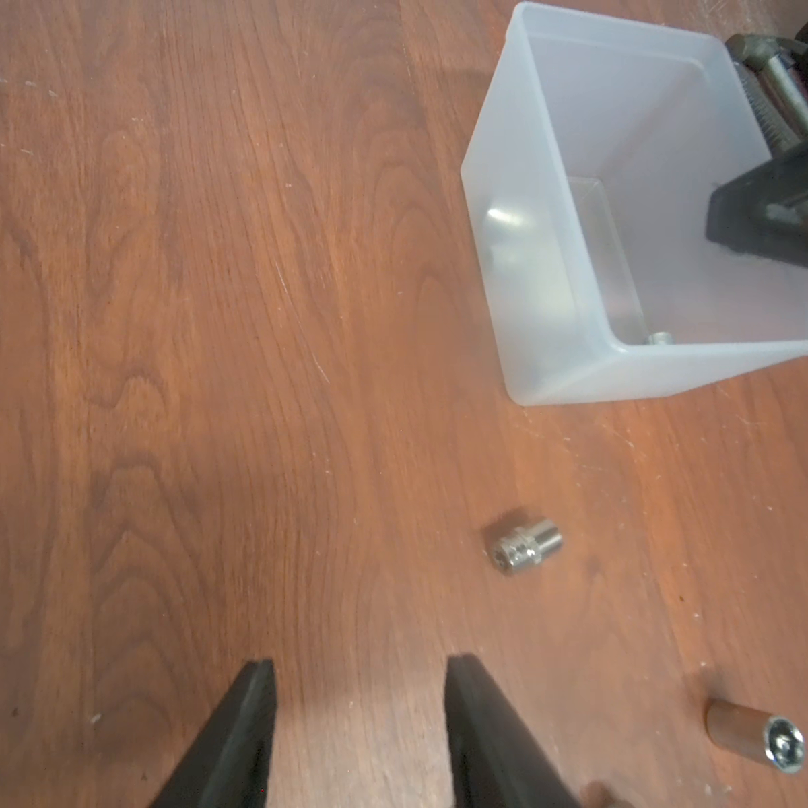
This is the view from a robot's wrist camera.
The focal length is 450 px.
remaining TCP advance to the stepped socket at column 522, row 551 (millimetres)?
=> 75 millimetres
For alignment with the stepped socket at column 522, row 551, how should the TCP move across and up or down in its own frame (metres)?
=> Right 0.062 metres, then down 0.039 metres
